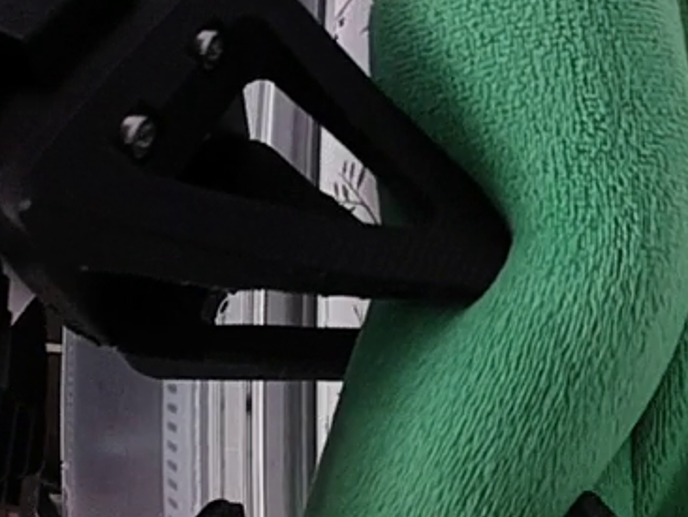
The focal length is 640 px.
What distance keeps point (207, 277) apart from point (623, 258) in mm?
63

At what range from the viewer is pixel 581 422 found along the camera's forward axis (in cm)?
8.8

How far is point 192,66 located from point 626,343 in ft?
0.272

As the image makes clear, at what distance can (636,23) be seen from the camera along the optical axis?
0.092 meters

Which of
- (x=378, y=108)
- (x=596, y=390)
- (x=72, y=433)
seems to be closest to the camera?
(x=596, y=390)

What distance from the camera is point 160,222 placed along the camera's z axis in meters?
0.092

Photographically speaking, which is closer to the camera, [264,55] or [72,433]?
[264,55]

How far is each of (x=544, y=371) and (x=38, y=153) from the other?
0.266ft

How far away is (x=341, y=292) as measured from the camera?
0.101 metres

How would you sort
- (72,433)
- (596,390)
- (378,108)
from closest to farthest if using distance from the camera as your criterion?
(596,390), (378,108), (72,433)

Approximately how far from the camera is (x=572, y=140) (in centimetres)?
9.3

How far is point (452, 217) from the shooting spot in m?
0.103

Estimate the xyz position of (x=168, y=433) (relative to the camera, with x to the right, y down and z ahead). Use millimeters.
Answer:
(-99, 99, 346)

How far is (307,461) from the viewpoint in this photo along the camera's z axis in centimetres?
24.9

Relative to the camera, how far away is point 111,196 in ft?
0.297

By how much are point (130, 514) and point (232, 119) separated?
362 mm

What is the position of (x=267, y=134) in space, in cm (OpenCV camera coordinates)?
(-3.2, -5.2, 26.6)

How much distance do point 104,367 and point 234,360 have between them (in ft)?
1.355

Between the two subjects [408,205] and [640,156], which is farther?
[408,205]

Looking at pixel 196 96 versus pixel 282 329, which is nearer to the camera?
pixel 196 96

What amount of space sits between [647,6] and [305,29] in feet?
0.198

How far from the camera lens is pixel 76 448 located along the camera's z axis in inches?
23.73

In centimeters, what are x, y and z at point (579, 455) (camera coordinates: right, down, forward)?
(3.5, 3.0, 8.8)
